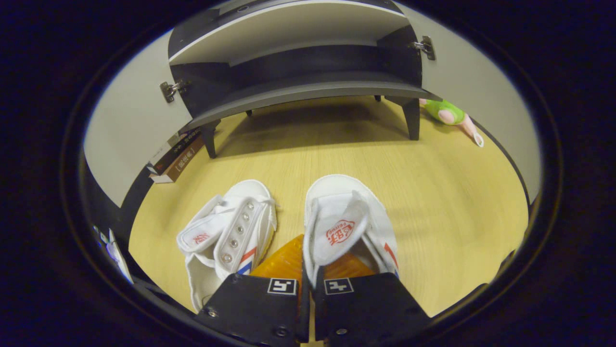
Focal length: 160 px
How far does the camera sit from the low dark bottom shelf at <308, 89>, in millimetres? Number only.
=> 200
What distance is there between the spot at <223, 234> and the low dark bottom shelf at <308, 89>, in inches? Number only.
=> 9.3
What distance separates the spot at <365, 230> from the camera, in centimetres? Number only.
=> 11.2
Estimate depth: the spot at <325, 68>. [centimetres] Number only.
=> 36.7
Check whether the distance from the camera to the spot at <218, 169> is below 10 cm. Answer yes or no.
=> No.
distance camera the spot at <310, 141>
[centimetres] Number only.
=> 30.8
